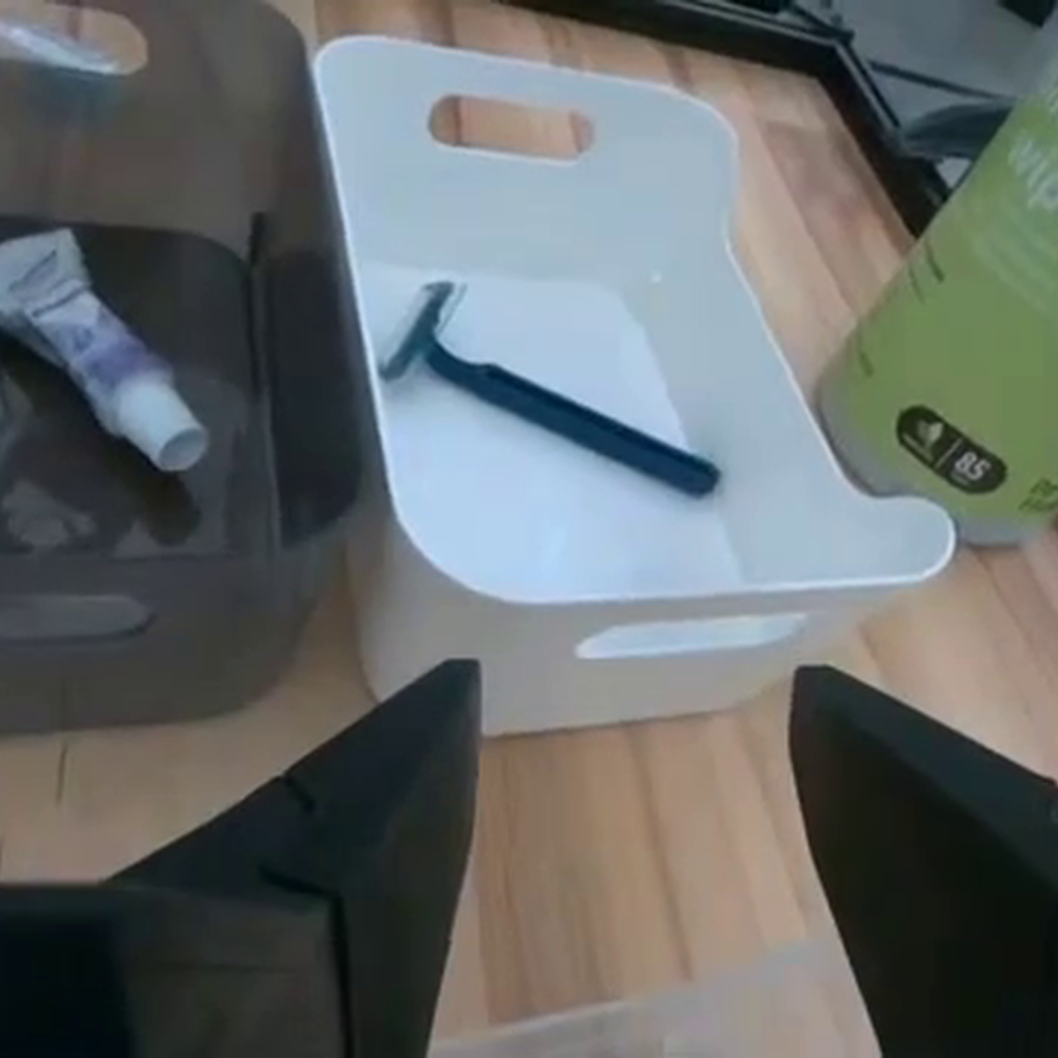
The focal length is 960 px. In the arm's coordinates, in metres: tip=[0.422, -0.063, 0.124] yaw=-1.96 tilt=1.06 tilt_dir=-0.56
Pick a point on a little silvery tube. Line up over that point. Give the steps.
Little silvery tube: at (22, 289)
Going straight down, the gripper lands at: (428, 981)
Offset right in the image ≈ -0.135 m
Offset up in the image ≈ 0.162 m
Image right, in the arm's axes = (cos(yaw), sin(yaw)) = (cos(-1.96), sin(-1.96)) = (-0.379, -0.925)
Image up, in the arm's axes = (-sin(yaw), cos(yaw)) = (0.925, -0.379)
Move = offset right × image right + offset up × image up = -0.135 × (-0.379, -0.925) + 0.162 × (0.925, -0.379) = (0.201, 0.063) m
New position = tip + move = (0.422, -0.063) + (0.201, 0.063) = (0.623, 0.000) m
Length of the move = √(0.201² + 0.063²) = 0.211 m
Already lined up (within 0.02 m)? 0.211 ≥ 0.02, so no
